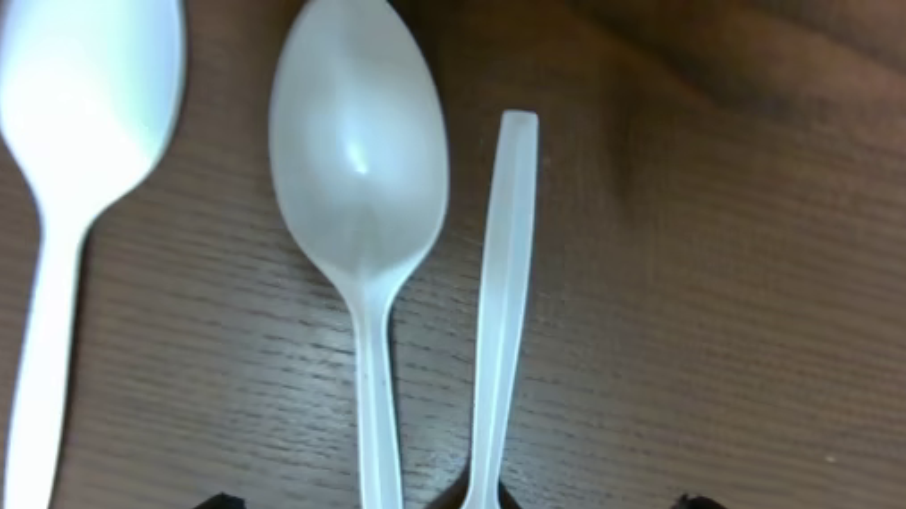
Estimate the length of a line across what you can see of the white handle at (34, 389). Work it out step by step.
Real size: about 1.2 cm
Endpoints: (16, 387), (64, 393)
Size in pixels = sqrt((64 - 16)^2 + (393 - 387)^2) = 48 px
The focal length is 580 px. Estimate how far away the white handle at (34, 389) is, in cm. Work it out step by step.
Distance = focal length * real size / size in pixels = 580 * 1.2 / 48 = 14.5 cm
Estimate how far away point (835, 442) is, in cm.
16.4
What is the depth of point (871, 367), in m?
0.155
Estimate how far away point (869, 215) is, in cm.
14.1
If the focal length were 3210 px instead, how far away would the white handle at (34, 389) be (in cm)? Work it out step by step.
Distance = focal length * real size / size in pixels = 3210 * 1.2 / 48 = 80.2 cm
